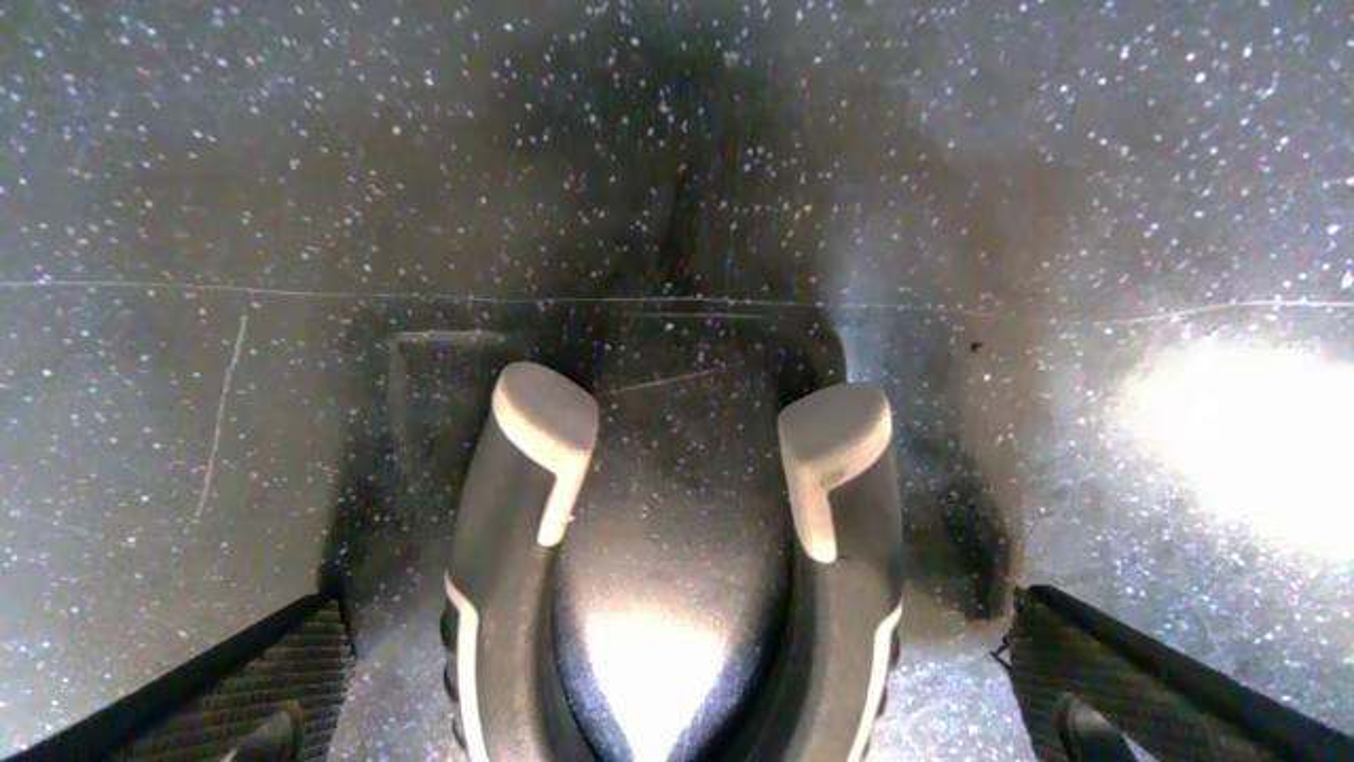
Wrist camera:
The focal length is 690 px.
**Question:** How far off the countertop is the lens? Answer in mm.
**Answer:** around 81 millimeters

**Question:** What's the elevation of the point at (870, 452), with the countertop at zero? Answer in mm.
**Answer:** around 15 millimeters

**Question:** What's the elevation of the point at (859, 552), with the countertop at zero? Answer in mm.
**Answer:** around 16 millimeters

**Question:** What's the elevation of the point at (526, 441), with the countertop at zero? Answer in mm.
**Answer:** around 16 millimeters

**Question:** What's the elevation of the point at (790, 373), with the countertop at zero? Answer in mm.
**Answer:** around 0 millimeters

